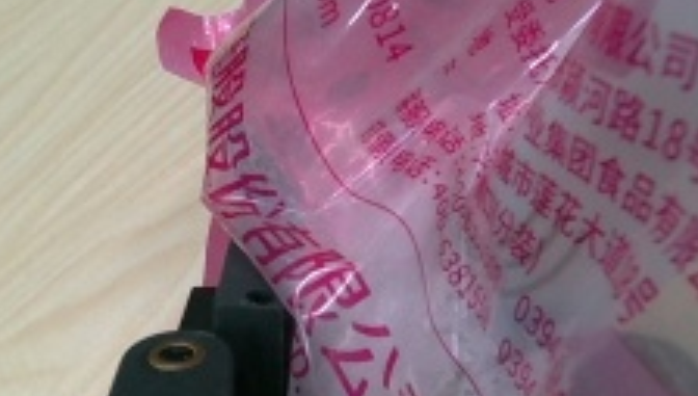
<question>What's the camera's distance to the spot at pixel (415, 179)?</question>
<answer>Roughly 0.108 m.</answer>
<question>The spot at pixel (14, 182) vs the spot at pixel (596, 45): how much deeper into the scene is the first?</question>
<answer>Roughly 0.157 m.</answer>
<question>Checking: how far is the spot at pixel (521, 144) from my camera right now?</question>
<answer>Roughly 0.098 m.</answer>
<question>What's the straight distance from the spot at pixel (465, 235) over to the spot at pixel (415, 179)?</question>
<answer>Roughly 0.012 m.</answer>
